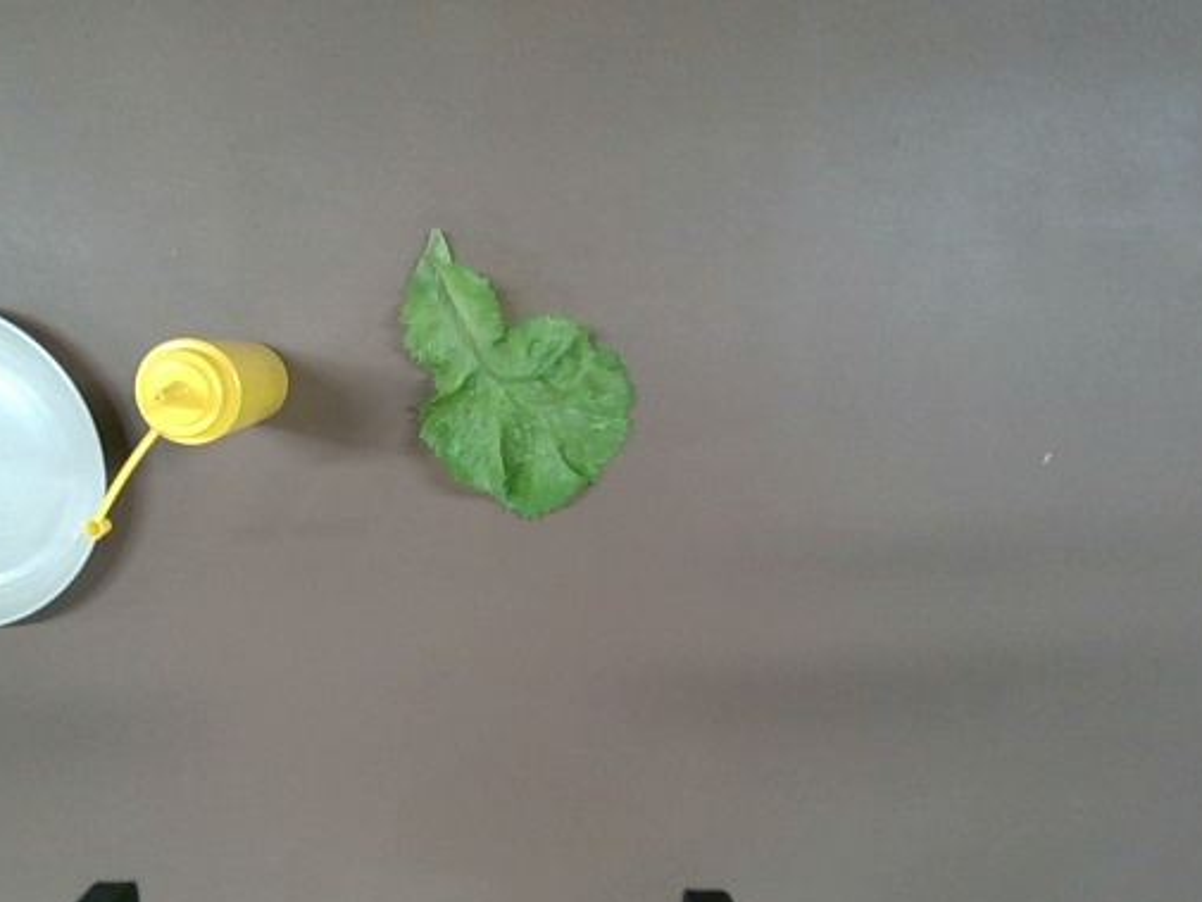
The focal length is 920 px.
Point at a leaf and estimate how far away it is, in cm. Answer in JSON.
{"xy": [529, 415], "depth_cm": 54.2}
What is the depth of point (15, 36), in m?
0.508
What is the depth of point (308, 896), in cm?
63.3
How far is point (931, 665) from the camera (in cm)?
58.6
